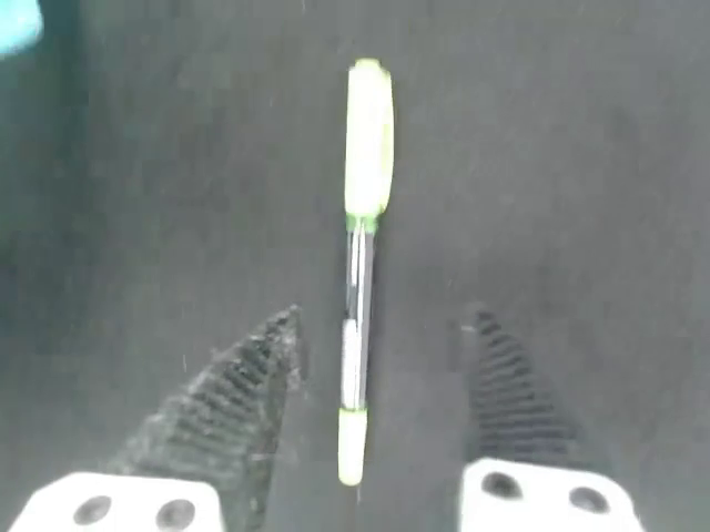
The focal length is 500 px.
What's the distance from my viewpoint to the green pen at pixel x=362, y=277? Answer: About 17.9 centimeters
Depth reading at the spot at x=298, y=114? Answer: About 16.7 centimeters
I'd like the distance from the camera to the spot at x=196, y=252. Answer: About 17.3 centimeters
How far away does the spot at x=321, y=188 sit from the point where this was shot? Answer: About 17.3 centimeters
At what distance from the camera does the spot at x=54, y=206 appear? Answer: About 16.5 centimeters
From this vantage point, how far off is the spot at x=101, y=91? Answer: About 15.9 centimeters
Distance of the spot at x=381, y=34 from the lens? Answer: About 16.4 centimeters
